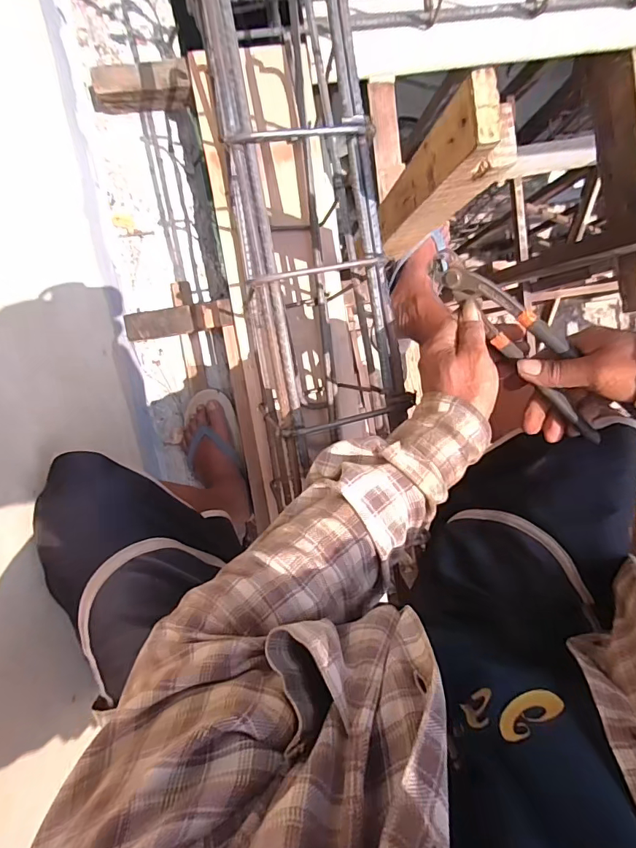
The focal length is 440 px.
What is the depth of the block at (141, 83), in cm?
76.5
